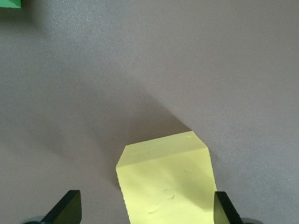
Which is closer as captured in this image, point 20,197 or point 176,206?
point 176,206

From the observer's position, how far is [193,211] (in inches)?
5.80

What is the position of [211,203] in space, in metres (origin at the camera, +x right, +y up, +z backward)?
(0.042, -0.062, -0.146)

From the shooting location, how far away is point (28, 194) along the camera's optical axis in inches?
8.39

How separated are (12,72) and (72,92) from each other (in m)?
0.055

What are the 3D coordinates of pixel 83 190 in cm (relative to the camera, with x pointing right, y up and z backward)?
(-6.1, -7.4, -21.2)

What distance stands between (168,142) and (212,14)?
0.116 metres

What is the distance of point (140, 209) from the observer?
14.8 cm

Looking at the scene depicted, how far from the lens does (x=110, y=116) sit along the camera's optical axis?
204 mm

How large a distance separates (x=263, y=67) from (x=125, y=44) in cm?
12.4

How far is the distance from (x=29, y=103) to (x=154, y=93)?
0.111m

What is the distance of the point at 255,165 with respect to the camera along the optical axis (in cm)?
20.5

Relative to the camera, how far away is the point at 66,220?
0.130 meters

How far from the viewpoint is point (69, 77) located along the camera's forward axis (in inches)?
7.94

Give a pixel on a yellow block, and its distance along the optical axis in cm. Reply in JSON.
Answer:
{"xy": [168, 195], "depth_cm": 14.7}

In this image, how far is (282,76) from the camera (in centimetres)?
19.7

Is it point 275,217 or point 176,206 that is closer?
point 176,206

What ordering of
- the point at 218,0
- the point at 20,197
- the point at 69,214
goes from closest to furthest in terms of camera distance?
the point at 69,214 → the point at 218,0 → the point at 20,197
